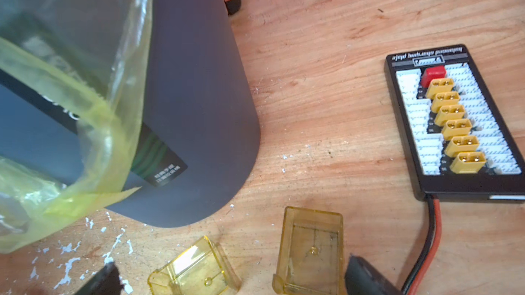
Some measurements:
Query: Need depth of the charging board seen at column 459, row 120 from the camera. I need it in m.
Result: 0.200 m
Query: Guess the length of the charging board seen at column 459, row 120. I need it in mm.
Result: 142 mm
